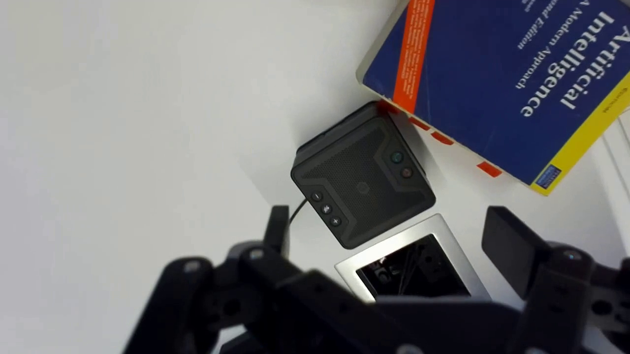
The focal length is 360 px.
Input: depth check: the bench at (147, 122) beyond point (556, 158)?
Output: yes
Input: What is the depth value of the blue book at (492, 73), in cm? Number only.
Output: 36.5
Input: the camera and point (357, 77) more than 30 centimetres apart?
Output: yes
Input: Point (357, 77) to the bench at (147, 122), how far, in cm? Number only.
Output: 26.1
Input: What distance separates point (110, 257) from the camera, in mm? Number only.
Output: 529
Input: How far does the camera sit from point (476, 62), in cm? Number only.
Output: 36.3
